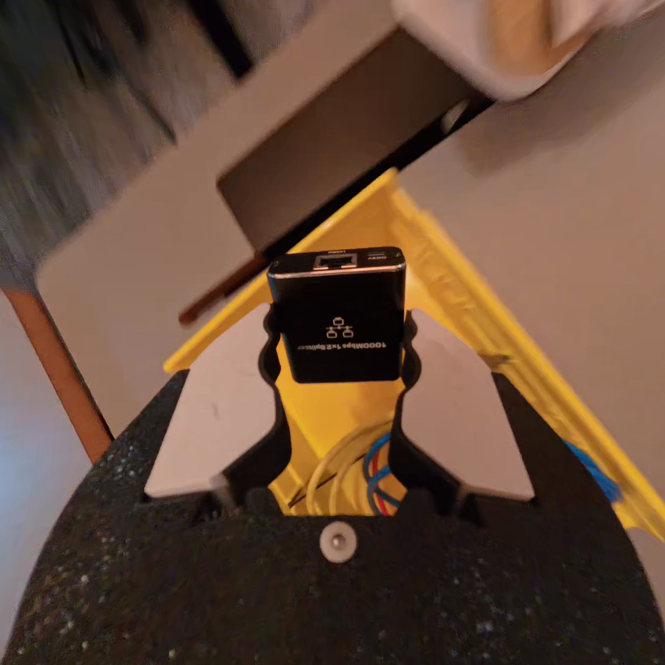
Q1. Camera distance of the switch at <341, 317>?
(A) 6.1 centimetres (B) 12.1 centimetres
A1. (B)

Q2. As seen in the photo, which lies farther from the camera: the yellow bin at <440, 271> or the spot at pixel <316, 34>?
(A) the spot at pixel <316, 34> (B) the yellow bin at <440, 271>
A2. (A)

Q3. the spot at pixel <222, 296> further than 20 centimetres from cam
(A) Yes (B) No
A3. (A)

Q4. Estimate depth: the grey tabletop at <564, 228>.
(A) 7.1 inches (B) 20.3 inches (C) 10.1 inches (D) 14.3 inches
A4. (C)

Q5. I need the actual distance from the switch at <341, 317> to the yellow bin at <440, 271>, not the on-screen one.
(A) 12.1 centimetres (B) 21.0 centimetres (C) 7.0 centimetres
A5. (A)

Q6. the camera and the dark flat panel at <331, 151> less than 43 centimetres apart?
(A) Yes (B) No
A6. (A)

